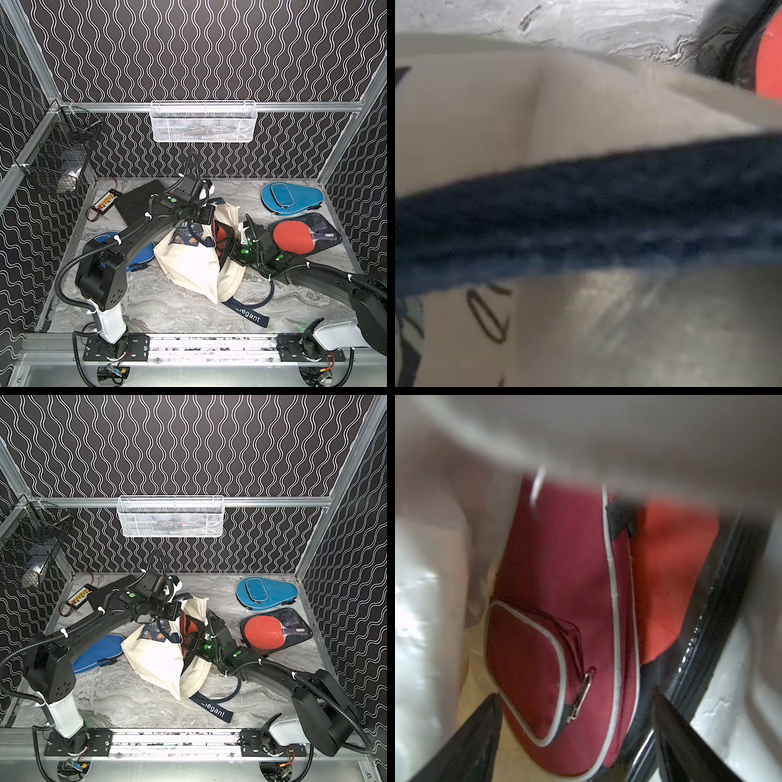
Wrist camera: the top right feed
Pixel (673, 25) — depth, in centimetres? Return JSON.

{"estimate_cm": 37.4}

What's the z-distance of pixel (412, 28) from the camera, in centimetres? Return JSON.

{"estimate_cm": 28.7}

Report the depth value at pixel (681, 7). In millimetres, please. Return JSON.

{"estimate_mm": 381}

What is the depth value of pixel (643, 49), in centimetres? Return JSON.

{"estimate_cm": 35.6}

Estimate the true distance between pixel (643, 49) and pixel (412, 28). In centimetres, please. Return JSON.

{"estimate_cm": 15.8}

